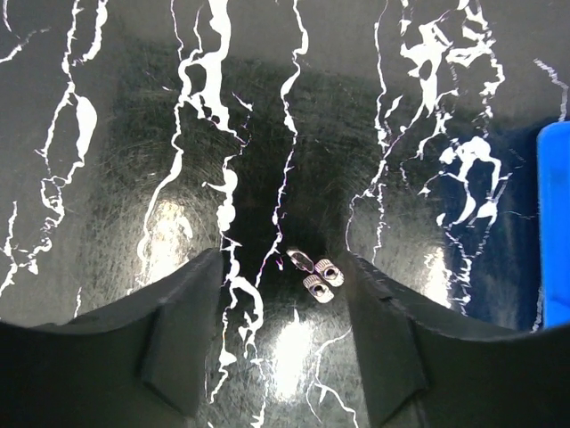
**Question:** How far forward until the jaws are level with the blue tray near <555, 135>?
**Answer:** 1.9 inches

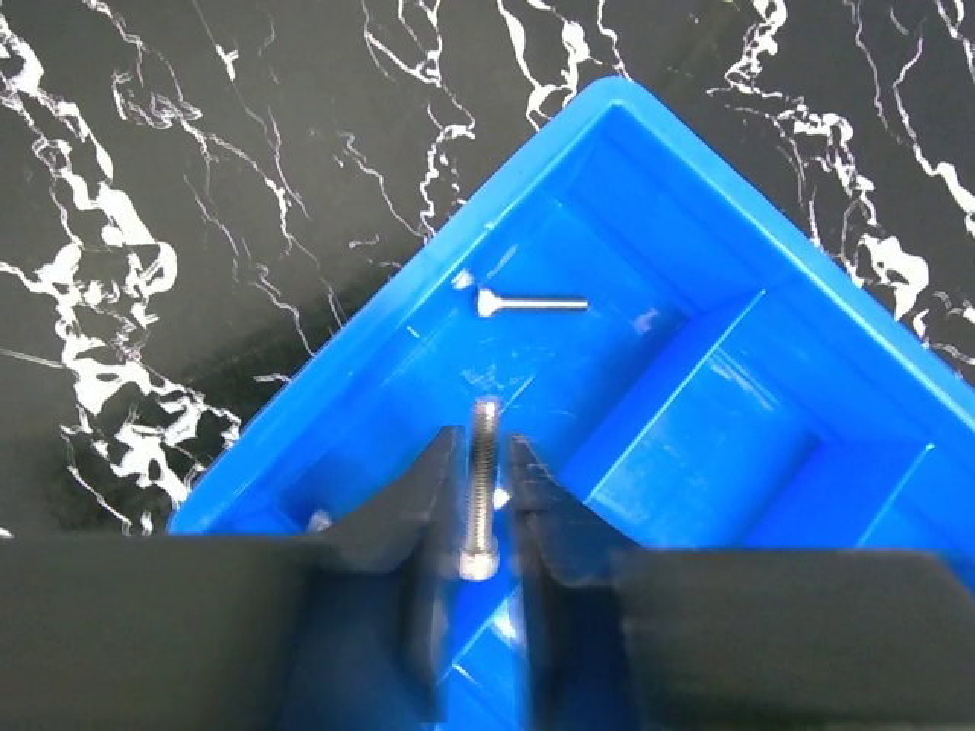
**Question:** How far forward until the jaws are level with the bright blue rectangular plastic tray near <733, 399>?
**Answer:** 3.1 inches

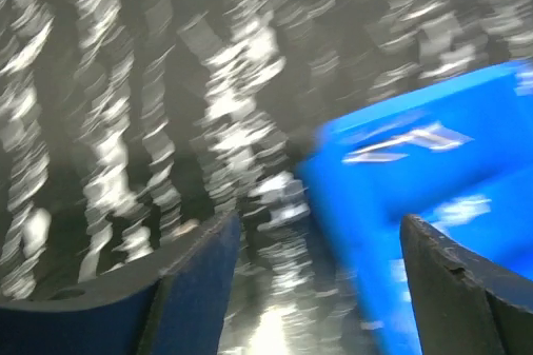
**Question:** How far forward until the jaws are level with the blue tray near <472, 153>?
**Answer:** 7.7 inches

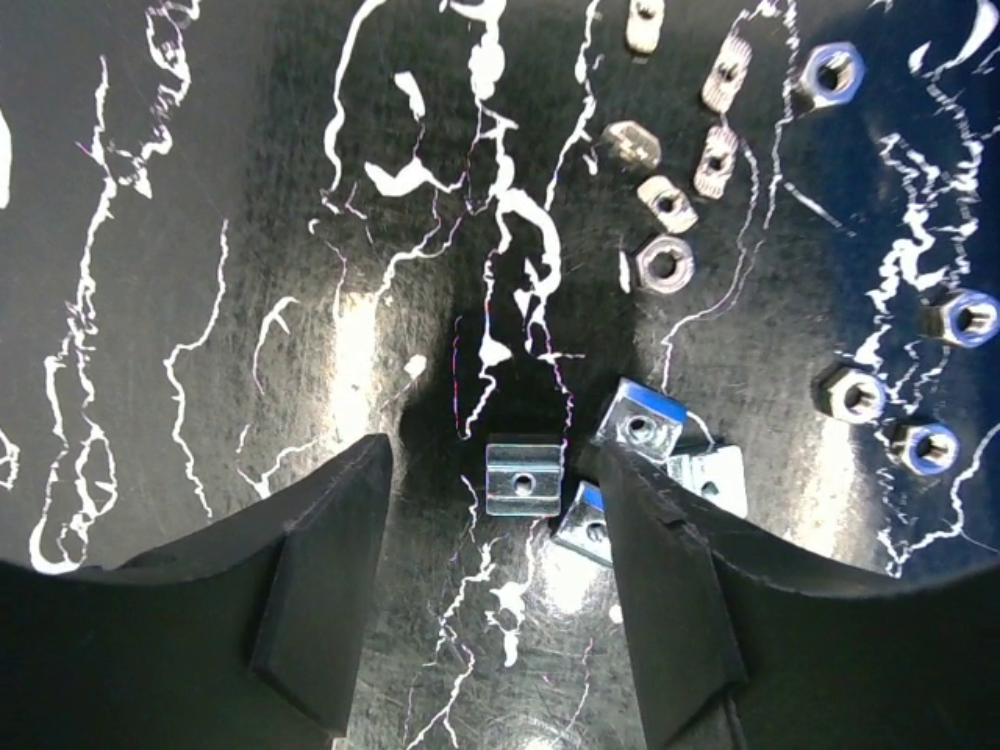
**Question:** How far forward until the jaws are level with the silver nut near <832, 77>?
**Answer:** 2.7 inches

